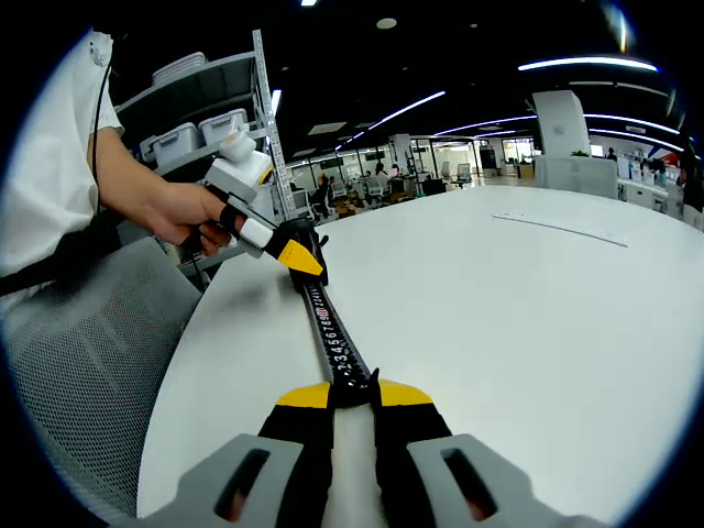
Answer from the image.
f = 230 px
Assess if the blade at pixel (328,331) is at a larger distance from the camera than the spot at pixel (428,282). Write 1 for yes and 0 for no.
0
What's the z-distance of the spot at pixel (356,437) from the camera?
~10 cm.
Can you measure the blade at pixel (328,331) to the spot at pixel (329,223)?
~57 cm.
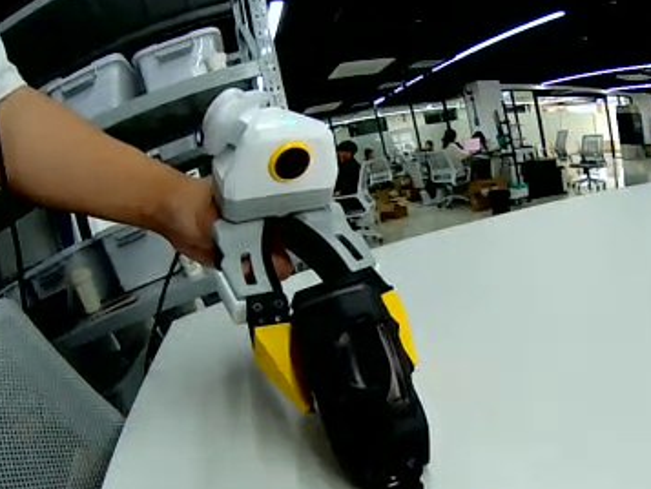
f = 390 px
Assess if the spot at pixel (429,73) is at a larger distance from the camera than the tape measure at pixel (363,371). Write 1 for yes and 0 for no.
1
What's the z-distance of the spot at pixel (323,103) from the camera?
~587 cm.
Can you measure the spot at pixel (540,92) to the tape measure at pixel (363,371)?
~651 cm.
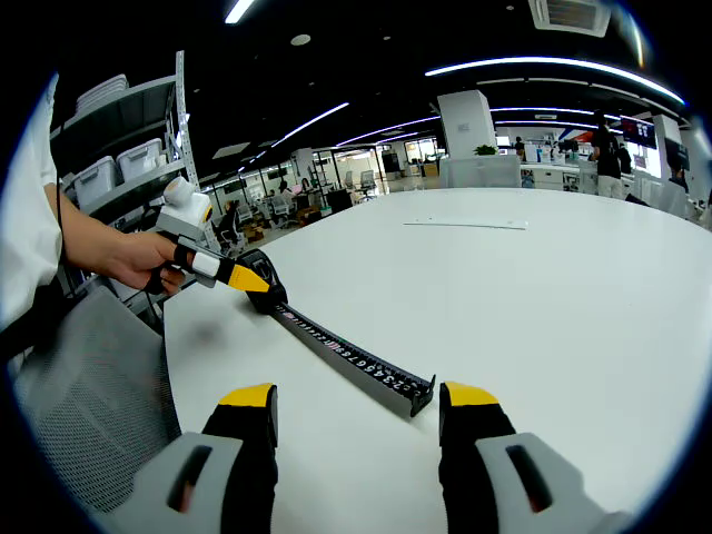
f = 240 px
Assess if the blade at pixel (356,361) is at a larger distance from the camera than the spot at pixel (228,342). Write 1 for yes and 0 for no.
0
What's the z-distance of the spot at pixel (439,155) from the camera?
~490 cm.
Can you measure the spot at pixel (214,378) to the blade at pixel (356,361)?
~16 cm.
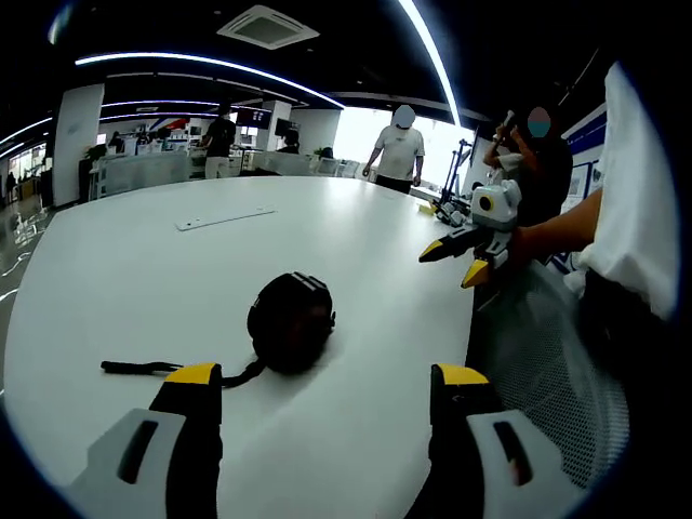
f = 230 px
Assess if the case at pixel (290,320) is at a larger distance from the camera than the spot at pixel (451,196). Write 1 for yes and 0 for no.
0
What's the z-distance of the spot at pixel (360,361) from the camera?
~24 cm.
Can you measure the spot at pixel (451,196) to the case at pixel (290,320)?
~226 cm.
